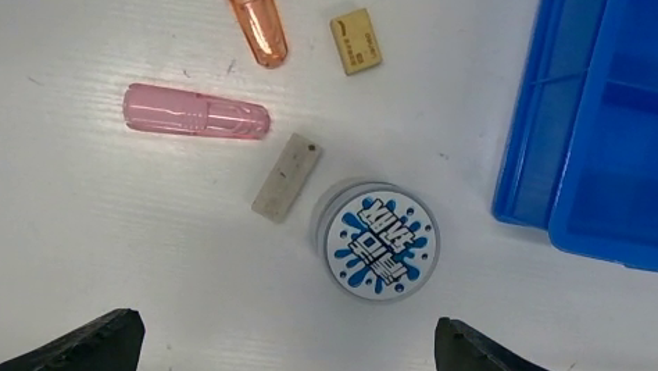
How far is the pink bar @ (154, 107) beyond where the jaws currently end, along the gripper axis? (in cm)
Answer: About 19.0cm, forward only.
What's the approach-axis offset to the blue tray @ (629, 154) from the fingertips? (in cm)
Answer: Still 19.8cm.
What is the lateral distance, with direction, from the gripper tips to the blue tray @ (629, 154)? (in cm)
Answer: Estimate: 21.4cm to the right.
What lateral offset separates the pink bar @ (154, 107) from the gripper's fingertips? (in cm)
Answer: It's 8.5cm to the left.
